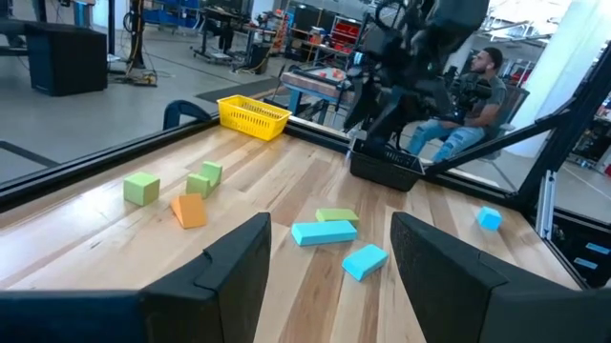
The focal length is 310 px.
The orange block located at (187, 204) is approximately 1.4 in in width.
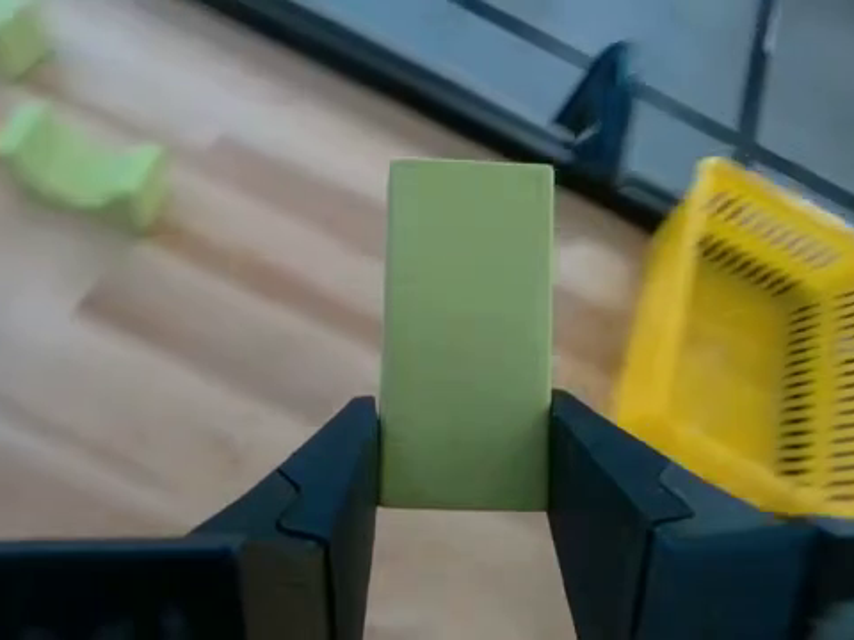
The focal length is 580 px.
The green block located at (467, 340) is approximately 1.1 in in width.
